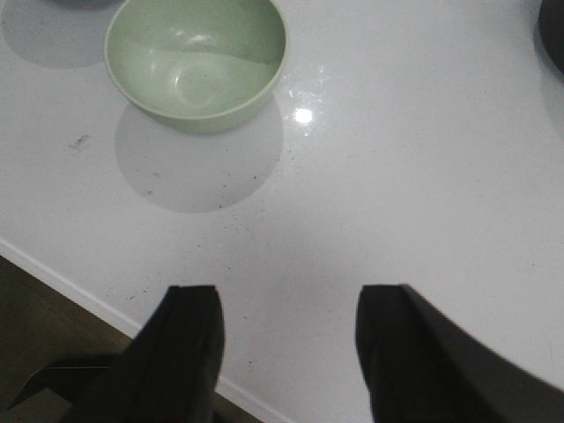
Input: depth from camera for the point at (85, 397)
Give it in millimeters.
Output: 77 millimeters.
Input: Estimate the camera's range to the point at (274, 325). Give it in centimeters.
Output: 30.2 centimeters.
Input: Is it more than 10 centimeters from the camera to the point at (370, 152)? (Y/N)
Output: Y.
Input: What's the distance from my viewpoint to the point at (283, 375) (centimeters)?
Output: 29.0 centimeters.
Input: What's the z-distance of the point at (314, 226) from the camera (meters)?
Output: 0.328 meters.
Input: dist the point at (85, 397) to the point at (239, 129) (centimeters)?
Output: 29.7 centimeters.
